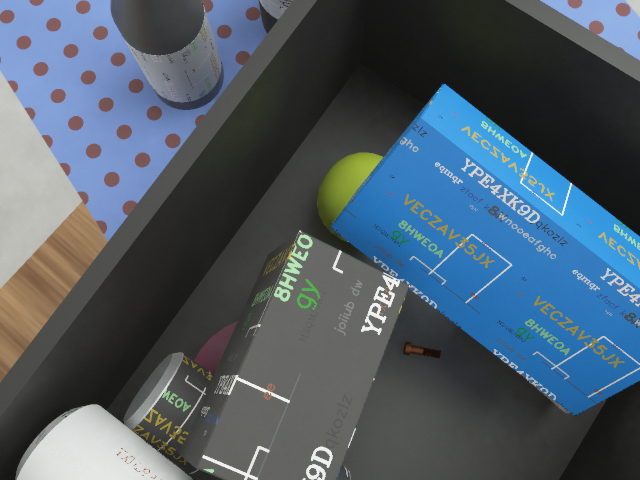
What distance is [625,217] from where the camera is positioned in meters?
0.488

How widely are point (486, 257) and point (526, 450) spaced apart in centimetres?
18.7

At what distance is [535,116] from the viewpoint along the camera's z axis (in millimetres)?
444

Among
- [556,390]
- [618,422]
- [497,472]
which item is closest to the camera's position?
[556,390]

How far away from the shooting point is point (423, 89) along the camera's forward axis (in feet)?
1.665

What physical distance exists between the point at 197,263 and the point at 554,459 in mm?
275

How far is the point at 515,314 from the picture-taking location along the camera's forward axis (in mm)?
372

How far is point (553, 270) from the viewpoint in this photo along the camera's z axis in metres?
0.347

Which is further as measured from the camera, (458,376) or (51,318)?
(458,376)

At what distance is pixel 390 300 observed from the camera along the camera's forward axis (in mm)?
359

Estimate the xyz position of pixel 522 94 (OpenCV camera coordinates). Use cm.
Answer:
(12.4, -8.9, 43.1)

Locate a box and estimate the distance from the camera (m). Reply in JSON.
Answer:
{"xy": [505, 251], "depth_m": 0.352}

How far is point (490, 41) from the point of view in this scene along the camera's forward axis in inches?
15.84

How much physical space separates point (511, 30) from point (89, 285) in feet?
0.844

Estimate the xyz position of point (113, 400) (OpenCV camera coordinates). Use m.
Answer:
(-0.143, 0.111, 0.485)

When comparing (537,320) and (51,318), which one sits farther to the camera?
(537,320)

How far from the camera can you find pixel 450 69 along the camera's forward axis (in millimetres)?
458

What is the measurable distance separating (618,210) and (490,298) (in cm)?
16.9
